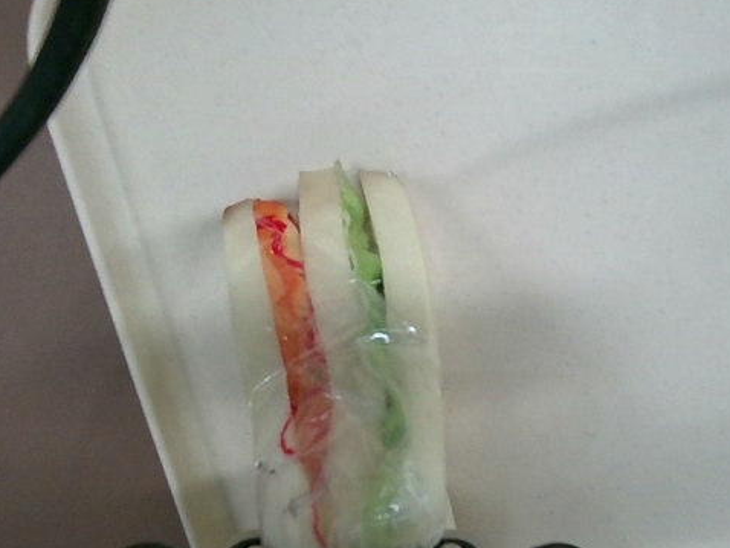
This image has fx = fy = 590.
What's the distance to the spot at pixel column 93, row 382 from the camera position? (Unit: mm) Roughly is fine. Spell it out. Two hundred eight millimetres.
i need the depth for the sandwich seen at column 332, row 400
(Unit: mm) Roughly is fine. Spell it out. One hundred thirty-six millimetres.
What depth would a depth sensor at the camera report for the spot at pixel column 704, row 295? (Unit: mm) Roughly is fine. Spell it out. One hundred sixty-four millimetres.
